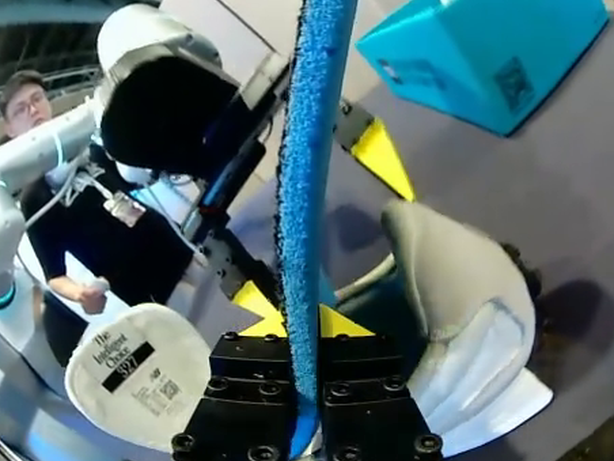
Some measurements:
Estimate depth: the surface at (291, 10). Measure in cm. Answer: 119.3cm
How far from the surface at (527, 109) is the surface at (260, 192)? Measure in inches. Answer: 28.6in
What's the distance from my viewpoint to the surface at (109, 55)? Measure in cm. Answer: 18.8cm
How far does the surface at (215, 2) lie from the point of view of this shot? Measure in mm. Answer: 1113mm
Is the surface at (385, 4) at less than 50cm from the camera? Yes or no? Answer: No
